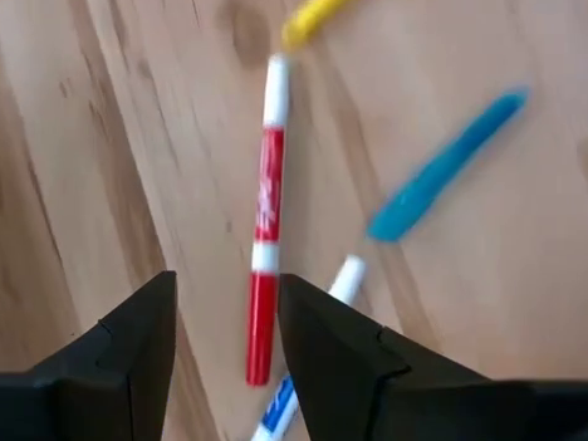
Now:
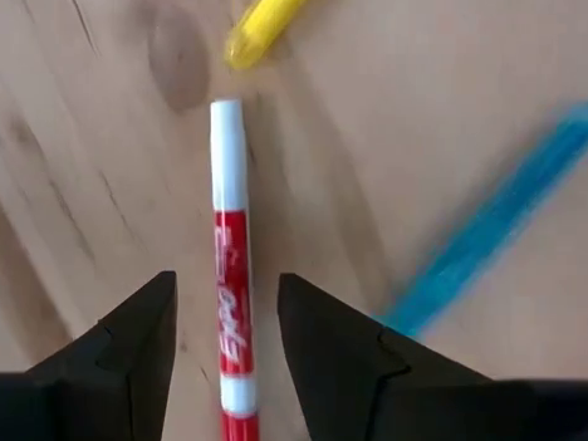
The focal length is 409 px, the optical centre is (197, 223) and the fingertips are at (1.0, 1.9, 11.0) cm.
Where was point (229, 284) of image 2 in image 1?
[268, 175]
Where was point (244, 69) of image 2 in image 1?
[292, 46]
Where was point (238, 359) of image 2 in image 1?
[268, 229]
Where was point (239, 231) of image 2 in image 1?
[279, 139]
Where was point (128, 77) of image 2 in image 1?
[219, 45]
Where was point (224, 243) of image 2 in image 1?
[268, 146]
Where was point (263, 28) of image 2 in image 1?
[308, 18]
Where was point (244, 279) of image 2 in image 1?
[279, 172]
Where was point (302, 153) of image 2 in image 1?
[323, 103]
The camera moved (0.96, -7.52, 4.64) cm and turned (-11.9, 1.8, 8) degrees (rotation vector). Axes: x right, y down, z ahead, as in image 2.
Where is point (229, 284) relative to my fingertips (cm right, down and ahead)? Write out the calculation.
Same point in image 1: (268, 175)
Lens distortion: small
Corrected for the turn = (268, 175) rotated by (11.9, -1.8, -8) degrees = (244, 77)
Parallax in y = 77 − 284 = -207 px
Pixels from centre = 77 − 223 = -146 px
Depth = (focal length × move down − pixels from centre × move ahead) / parallax = (409 × (-7.52) − (-146) × 4.64) / (-207) = (-3075.68 − (-677.44)) / (-207) = -2398.24 / (-207) = 11.6 cm
Right of the camera = (x − centre x) × depth / focal length = (229 − 197) × 11.6 / 409 = 0.9 cm
Down from the camera = (y − centre y) × depth / focal length = (284 − 223) × 11.6 / 409 = 1.7 cm
From the fingertips = (right, down, depth) − fingertips = (0.9, 1.7, 11.6) − (1.0, 1.9, 11.0) = (-0.1, -0.2, 0.6) cm
If I closed now, would that point be between the fingertips? maybe
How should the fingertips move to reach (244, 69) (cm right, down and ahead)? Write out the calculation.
Same point in image 1: (292, 46)
Lens distortion: small
Corrected for the turn = (292, 46) rotated by (11.9, -1.8, -8) degrees = (255, -78)
Parallax in y = -78 − 69 = -147 px
Pixels from centre = -78 − 223 = -301 px
Depth = (focal length × move down − pixels from centre × move ahead) / parallax = (409 × (-7.52) − (-301) × 4.64) / (-147) = (-3075.68 − (-1396.64)) / (-147) = -1679.04 / (-147) = 11.4 cm
Right of the camera = (x − centre x) × depth / focal length = (244 − 197) × 11.4 / 409 = 1.3 cm
Down from the camera = (y − centre y) × depth / focal length = (69 − 223) × 11.4 / 409 = -4.3 cm
From the fingertips = (right, down, depth) − fingertips = (1.3, -4.3, 11.4) − (1.0, 1.9, 11.0) = (0.3, -6.2, 0.4) cm
If I closed now, would that point be between the fingertips? no
